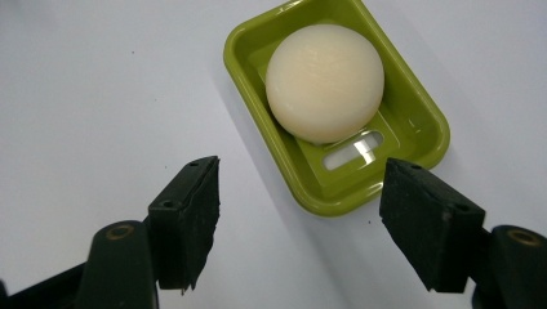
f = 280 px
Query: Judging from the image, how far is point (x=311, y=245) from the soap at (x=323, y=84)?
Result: about 96 millimetres
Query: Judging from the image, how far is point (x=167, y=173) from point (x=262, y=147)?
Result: about 67 millimetres
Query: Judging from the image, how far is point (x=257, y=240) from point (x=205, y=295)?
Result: about 45 millimetres
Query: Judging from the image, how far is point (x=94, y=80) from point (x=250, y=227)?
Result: about 163 millimetres
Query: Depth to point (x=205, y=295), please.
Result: about 169 millimetres
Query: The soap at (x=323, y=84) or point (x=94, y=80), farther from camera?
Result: point (x=94, y=80)
